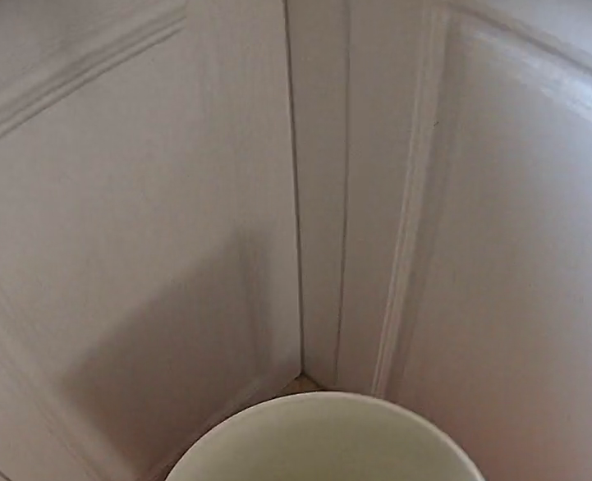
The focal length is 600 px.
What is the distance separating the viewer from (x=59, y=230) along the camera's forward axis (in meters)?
0.39

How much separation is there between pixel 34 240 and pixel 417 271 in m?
0.32

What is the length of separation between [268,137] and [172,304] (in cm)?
17.1

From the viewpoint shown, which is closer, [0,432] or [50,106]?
[50,106]

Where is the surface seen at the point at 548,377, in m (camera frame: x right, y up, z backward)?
(0.214, -0.105, -0.475)

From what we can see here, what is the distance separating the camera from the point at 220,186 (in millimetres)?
510

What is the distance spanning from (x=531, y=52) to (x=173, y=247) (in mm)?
317

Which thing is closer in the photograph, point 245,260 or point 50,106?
point 50,106

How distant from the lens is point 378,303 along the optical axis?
61.4 centimetres

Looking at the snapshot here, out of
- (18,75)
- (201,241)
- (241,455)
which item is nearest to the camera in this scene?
(18,75)

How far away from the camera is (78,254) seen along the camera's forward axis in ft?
1.38

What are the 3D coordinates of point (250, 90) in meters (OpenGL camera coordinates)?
(-0.034, 0.119, -0.474)

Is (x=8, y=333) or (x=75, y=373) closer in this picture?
(x=8, y=333)

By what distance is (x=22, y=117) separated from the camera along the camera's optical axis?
33.0 cm

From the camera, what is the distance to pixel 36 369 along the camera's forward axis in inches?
17.30

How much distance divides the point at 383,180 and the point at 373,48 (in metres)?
0.12

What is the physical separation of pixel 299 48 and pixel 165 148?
0.13m

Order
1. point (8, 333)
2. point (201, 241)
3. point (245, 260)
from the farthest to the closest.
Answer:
point (245, 260)
point (201, 241)
point (8, 333)

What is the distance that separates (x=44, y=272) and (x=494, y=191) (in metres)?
0.32

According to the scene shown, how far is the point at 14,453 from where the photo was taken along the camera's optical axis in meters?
0.46

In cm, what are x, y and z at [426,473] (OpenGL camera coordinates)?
(10.2, -17.1, -43.2)

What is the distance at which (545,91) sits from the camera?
0.33 m

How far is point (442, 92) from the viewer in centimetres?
39.8
